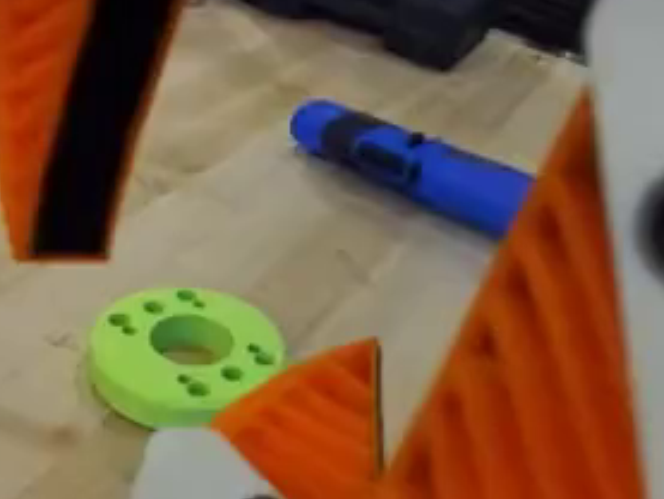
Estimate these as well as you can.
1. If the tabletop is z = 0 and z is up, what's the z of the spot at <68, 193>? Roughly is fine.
188 millimetres
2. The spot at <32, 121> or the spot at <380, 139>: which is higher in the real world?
the spot at <32, 121>
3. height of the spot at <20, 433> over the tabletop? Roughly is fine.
0 millimetres
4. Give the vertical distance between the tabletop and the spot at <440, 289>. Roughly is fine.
0 millimetres
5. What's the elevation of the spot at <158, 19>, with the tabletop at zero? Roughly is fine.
220 millimetres
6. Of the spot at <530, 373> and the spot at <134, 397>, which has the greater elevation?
the spot at <530, 373>
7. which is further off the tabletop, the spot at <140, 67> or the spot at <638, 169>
the spot at <638, 169>
